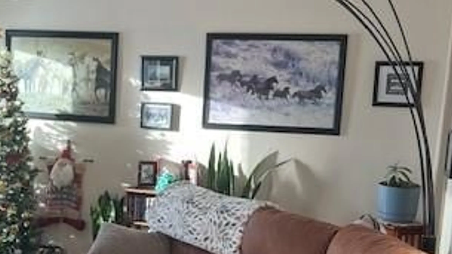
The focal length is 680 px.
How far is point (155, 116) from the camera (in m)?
5.305
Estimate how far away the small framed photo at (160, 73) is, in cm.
525.0
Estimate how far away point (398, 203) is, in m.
4.172
